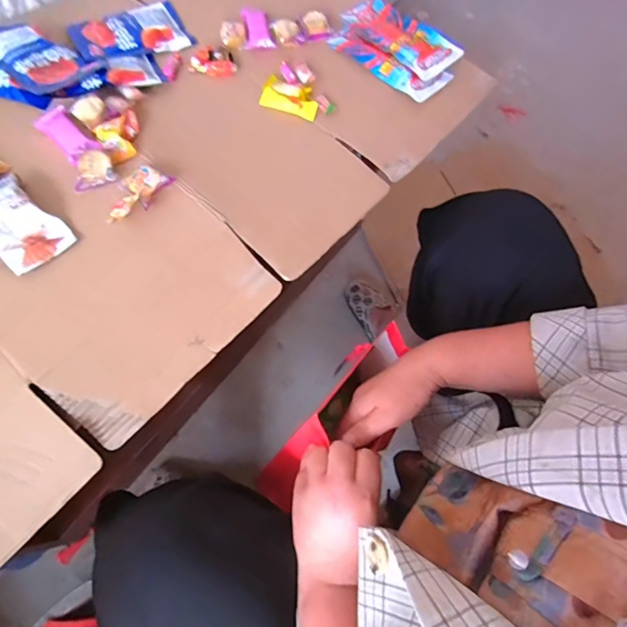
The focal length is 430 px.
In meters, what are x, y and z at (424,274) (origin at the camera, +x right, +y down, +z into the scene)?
(0.166, -0.059, 0.656)

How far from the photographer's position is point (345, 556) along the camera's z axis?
383 mm

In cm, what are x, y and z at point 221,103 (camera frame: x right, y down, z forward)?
(-13.9, -31.6, 63.2)

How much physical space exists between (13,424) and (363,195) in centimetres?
50.4

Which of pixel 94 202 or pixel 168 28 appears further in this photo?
pixel 168 28

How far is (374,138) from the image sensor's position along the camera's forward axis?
629 millimetres

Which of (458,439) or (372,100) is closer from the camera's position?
(458,439)

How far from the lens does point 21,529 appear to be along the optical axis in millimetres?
415

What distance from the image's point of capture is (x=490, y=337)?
16.96 inches

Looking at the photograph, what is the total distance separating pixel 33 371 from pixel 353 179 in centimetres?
47.1

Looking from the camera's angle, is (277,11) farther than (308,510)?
Yes

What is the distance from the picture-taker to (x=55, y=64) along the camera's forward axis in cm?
58.7

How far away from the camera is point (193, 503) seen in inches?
16.44

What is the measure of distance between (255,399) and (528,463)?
73.3cm

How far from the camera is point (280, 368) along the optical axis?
0.980m

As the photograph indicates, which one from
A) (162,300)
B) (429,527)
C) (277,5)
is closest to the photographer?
(429,527)

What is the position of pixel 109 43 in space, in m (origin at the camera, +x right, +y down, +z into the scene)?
(-0.312, -0.413, 0.634)

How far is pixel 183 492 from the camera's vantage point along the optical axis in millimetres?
433

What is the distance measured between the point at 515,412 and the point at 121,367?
0.427 m

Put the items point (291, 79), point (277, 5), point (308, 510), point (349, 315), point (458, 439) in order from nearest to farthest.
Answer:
point (308, 510) < point (458, 439) < point (291, 79) < point (277, 5) < point (349, 315)

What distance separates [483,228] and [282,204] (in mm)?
277

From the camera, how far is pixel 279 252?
543 mm

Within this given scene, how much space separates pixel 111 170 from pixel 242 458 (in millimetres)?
618
